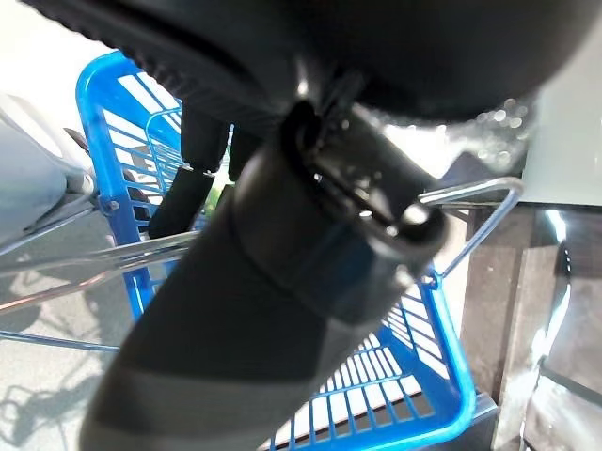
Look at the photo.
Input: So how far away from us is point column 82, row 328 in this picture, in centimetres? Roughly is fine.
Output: 43 centimetres
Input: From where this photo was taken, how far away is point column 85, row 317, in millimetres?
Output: 435 millimetres
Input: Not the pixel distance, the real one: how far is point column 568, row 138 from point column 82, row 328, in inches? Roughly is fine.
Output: 37 inches
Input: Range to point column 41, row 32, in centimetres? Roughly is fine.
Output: 36 centimetres
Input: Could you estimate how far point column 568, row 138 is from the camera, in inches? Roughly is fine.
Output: 22 inches
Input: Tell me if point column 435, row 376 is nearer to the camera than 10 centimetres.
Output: nope
